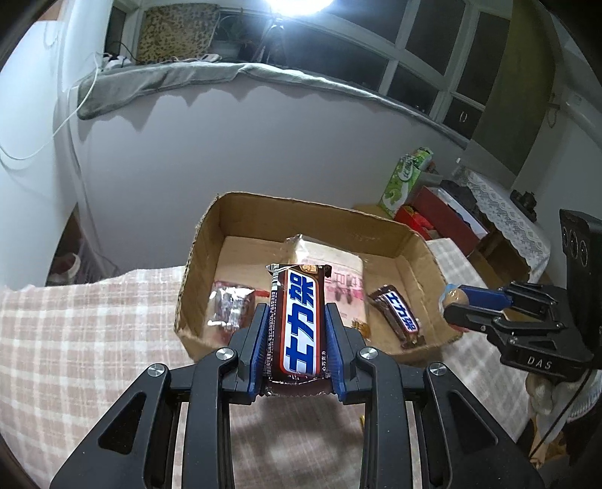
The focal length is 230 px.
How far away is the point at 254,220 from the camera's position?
0.27m

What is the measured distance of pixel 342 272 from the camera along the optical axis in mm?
229

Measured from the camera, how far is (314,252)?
234 millimetres

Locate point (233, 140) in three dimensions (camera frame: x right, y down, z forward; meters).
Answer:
(-0.161, -0.281, 0.530)

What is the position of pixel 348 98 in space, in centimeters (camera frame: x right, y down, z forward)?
(15.0, -43.5, 55.0)

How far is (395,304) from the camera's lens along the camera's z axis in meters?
0.23

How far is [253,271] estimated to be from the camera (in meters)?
0.25

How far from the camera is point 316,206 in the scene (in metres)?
0.26

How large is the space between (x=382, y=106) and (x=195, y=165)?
592 mm

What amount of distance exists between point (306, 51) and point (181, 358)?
1.46 meters

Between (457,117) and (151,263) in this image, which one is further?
(457,117)

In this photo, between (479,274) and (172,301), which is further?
(479,274)

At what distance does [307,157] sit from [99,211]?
0.64 meters

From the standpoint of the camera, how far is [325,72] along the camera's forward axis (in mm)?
1085

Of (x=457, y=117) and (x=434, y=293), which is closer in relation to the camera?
(x=434, y=293)

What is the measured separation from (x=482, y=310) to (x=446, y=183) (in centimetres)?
103.5

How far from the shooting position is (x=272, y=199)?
0.25 meters
